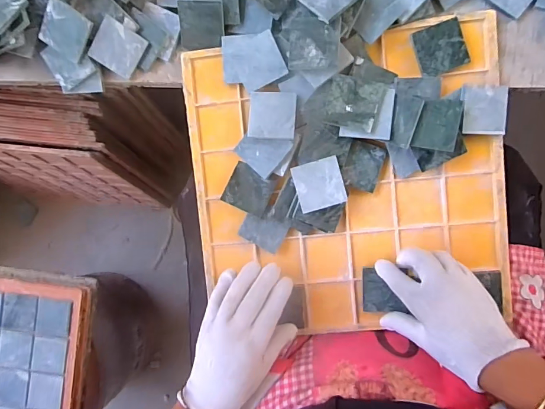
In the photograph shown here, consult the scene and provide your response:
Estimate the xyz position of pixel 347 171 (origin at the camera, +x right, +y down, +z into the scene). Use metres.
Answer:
(0.081, -0.036, 0.413)

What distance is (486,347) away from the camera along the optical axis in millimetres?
328

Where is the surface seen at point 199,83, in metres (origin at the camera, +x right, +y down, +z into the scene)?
(-0.084, -0.139, 0.443)

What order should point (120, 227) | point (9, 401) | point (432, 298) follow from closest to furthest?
point (432, 298)
point (9, 401)
point (120, 227)

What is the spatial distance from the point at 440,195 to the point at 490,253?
0.081 m

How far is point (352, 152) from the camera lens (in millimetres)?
408

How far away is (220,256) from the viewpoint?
0.452 metres

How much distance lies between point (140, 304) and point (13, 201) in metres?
0.443

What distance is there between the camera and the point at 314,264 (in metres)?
0.436

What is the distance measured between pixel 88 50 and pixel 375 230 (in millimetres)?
380

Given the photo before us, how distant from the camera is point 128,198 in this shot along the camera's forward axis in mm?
950

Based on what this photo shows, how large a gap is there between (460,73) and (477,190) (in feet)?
0.402

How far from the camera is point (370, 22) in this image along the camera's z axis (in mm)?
394

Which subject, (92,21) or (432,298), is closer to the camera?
(432,298)

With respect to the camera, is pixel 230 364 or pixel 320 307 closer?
pixel 230 364

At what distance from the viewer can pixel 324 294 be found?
1.434 ft

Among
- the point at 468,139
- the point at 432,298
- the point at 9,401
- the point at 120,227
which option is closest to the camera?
the point at 432,298

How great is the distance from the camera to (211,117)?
1.461 feet

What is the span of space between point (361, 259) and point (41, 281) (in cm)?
46.6

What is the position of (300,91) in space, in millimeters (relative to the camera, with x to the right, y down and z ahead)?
(30, -119, 409)

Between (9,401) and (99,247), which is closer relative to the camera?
(9,401)

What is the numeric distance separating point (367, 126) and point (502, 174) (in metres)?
0.156

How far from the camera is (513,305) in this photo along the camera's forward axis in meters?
0.418
